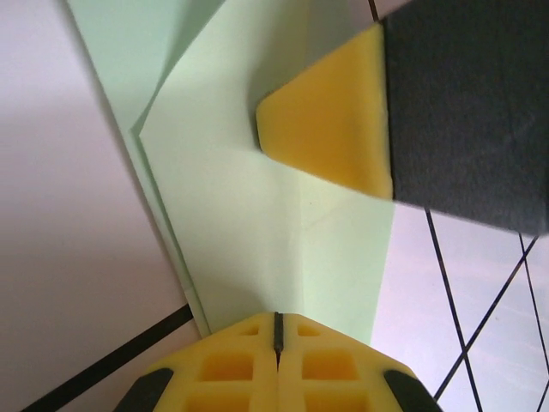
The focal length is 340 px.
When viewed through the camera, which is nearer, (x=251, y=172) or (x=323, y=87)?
(x=323, y=87)

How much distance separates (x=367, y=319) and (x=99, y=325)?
0.09m

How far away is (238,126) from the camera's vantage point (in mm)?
94

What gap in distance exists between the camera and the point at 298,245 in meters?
0.11

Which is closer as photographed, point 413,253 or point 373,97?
point 373,97

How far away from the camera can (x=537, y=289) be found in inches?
9.35

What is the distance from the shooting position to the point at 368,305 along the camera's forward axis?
126mm

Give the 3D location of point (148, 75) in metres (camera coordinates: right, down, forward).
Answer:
(-0.029, -0.031, 0.080)

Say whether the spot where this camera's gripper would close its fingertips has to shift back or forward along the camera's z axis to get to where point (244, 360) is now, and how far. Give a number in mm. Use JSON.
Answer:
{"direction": "back", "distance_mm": 22}

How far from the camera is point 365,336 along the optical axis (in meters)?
0.12

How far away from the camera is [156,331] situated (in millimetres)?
79

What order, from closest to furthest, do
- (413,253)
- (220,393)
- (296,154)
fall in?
1. (220,393)
2. (296,154)
3. (413,253)

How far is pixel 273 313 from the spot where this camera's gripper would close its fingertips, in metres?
0.007

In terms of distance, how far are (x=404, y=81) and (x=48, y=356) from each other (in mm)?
87

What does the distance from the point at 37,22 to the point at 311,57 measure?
0.08m

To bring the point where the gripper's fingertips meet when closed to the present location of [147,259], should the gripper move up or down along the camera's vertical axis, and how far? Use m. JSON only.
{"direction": "up", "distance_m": 0.022}

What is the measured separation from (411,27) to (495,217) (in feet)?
0.14

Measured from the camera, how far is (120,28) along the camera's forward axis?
76 mm

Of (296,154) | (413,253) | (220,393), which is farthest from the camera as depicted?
(413,253)

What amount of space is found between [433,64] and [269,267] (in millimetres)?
65

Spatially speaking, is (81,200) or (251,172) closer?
(81,200)

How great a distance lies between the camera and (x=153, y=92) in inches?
3.17

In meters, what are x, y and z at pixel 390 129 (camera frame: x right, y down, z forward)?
(0.024, -0.016, 0.068)

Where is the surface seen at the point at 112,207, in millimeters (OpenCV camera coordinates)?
(-35, 0, 74)

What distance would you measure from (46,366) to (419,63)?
0.09 metres

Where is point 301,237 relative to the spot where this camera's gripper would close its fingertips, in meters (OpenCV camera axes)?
(0.008, -0.025, 0.013)

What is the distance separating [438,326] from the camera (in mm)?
156
